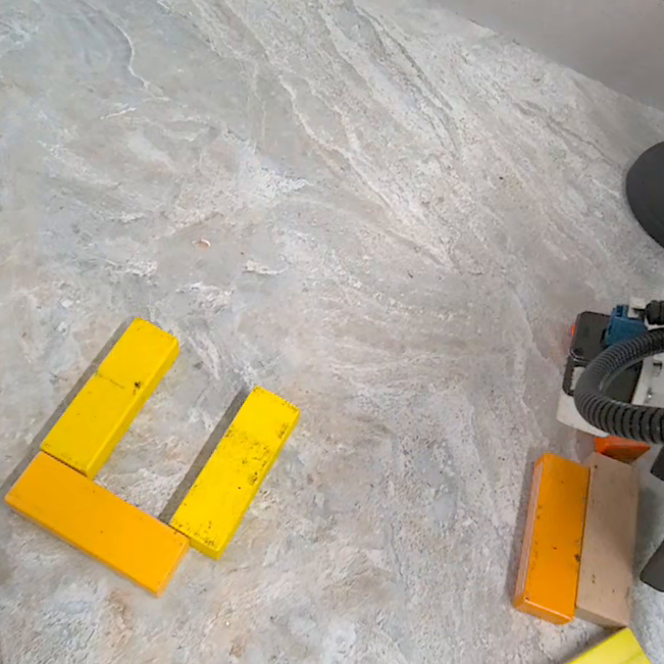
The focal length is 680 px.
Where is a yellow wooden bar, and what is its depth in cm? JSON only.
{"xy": [106, 406], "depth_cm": 37.0}
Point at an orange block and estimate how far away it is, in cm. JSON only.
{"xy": [555, 517], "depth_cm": 38.1}
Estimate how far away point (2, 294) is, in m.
0.406
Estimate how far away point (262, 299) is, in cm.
43.2
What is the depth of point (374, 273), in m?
0.455
